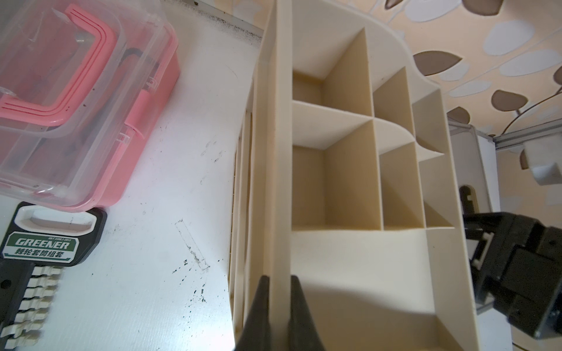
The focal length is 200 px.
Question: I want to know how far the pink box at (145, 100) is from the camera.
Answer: 252 mm

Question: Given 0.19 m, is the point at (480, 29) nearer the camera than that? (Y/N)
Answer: N

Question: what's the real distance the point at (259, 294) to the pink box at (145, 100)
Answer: 275 mm

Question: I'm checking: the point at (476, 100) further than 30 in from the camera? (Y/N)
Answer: N

